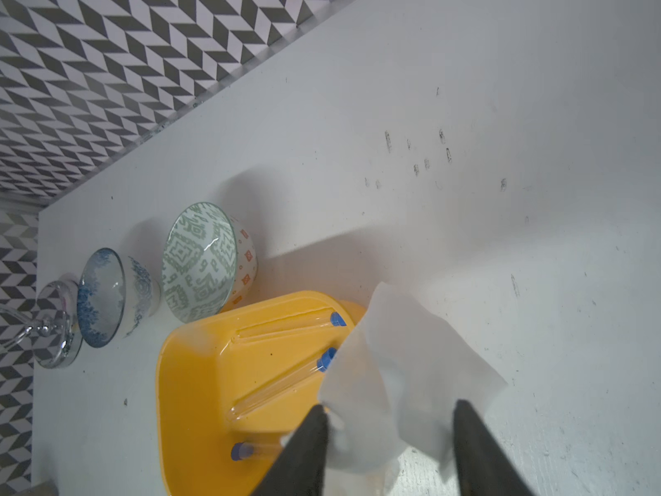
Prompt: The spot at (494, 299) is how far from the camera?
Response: Around 8.0 inches.

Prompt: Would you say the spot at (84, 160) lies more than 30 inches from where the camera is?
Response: no

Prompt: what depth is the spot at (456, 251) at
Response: 8.8 inches.

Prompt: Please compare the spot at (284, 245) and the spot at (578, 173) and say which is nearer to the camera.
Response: The spot at (578, 173) sits closer.

